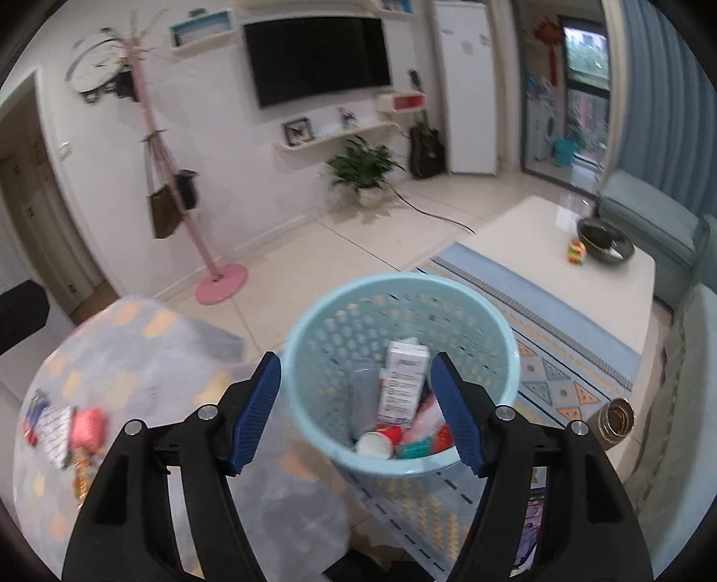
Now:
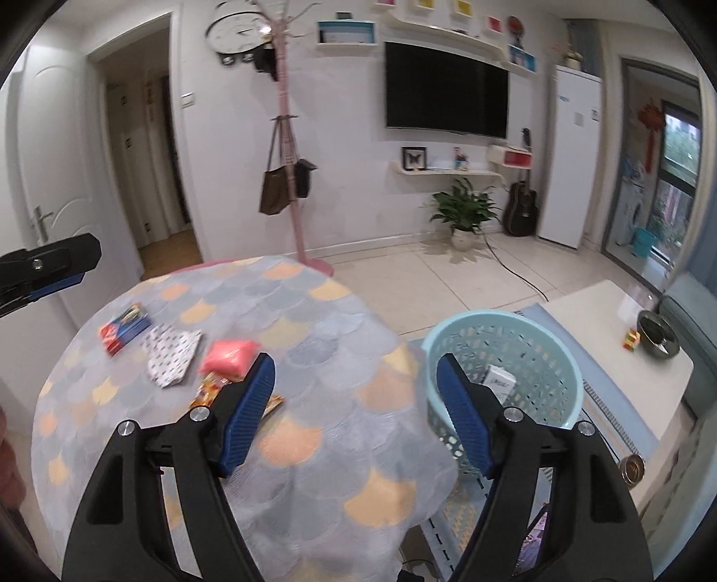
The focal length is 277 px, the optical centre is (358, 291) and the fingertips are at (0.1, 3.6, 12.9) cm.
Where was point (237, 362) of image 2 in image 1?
[87, 434]
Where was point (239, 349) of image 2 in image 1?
[88, 419]
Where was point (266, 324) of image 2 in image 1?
[112, 381]
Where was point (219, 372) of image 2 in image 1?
[83, 446]
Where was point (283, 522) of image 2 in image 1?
out of view
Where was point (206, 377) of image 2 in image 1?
[77, 453]
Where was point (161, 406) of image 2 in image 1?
[65, 488]
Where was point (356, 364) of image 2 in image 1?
[168, 412]
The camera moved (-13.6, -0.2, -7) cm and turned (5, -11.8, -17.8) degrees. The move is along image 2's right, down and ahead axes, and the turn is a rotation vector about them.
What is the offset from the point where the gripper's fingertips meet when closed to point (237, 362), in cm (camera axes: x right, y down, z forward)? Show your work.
In image 1: (87, 434)
Lens distortion: too large to triangulate
Depth: about 24.4 cm
Right of the camera: about -11.8 cm
Down from the camera: about 6.9 cm
Offset = (right, down, depth) - fingertips = (-11.8, 6.9, 24.4) - (0.1, 3.6, 12.9) = (-11.9, 3.3, 11.5) cm
Is that point where the fingertips would close? no
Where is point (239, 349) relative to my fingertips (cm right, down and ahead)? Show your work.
In image 1: (88, 419)
Lens distortion: too large to triangulate
Depth: about 25.4 cm
Right of the camera: about -11.9 cm
Down from the camera: about 5.9 cm
Offset = (right, down, depth) - fingertips = (-11.9, 5.9, 25.4) - (0.1, 3.6, 12.9) = (-12.0, 2.3, 12.5) cm
Is that point where the fingertips would close? no
